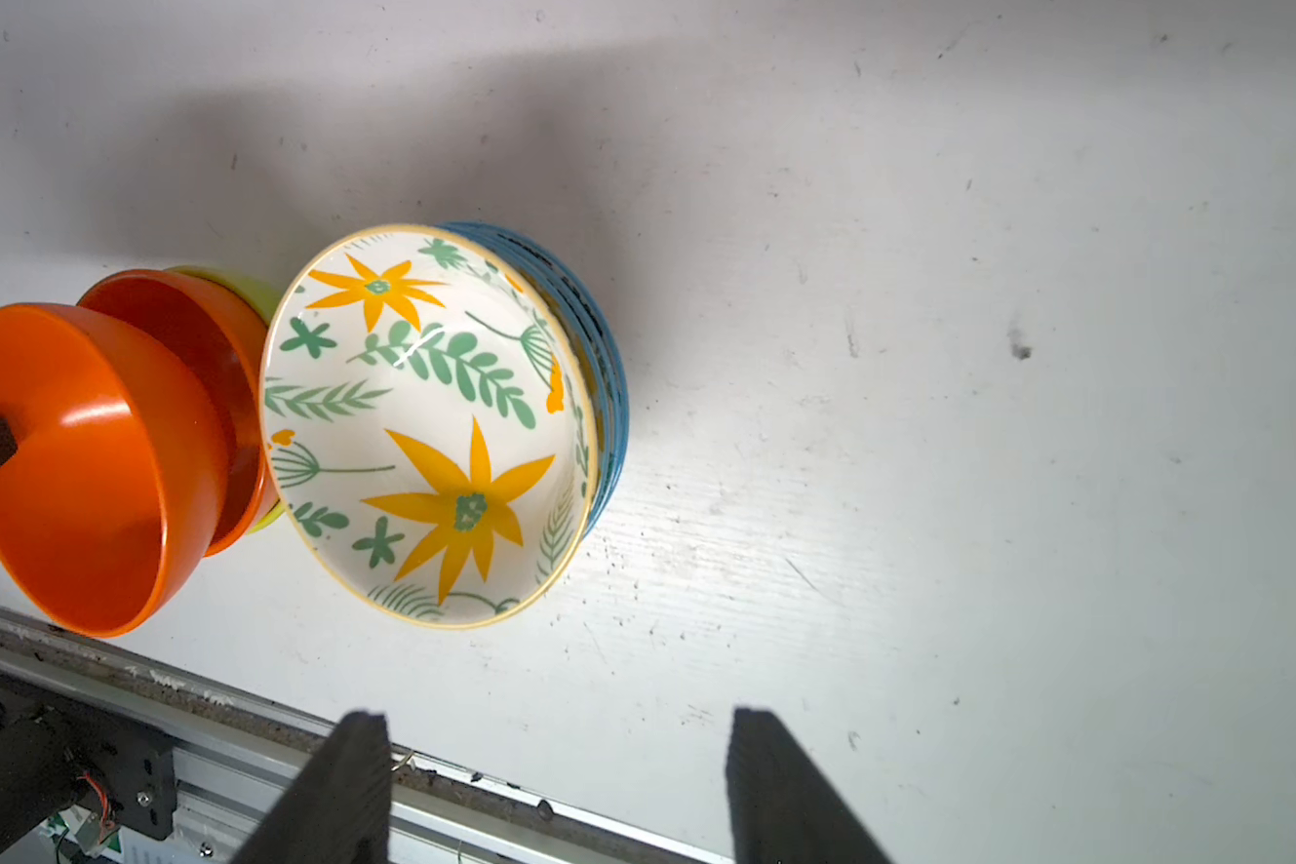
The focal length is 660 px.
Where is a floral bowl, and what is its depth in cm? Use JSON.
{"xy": [427, 421], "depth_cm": 25.8}
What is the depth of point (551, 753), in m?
0.322
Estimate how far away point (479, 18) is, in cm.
26.9
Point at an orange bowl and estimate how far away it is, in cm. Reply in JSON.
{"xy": [101, 507], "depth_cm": 26.7}
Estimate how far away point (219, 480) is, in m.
0.248
